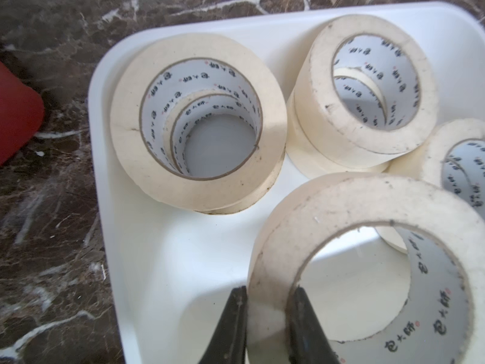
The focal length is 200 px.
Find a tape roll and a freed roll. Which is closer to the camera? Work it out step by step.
Tape roll: pixel (195, 77), depth: about 16.0 cm
Freed roll: pixel (365, 89), depth: about 21.4 cm
Depths: 16.0 < 21.4
Answer: tape roll
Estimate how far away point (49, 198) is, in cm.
18.6
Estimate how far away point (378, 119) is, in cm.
21.5
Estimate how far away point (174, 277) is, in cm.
18.1
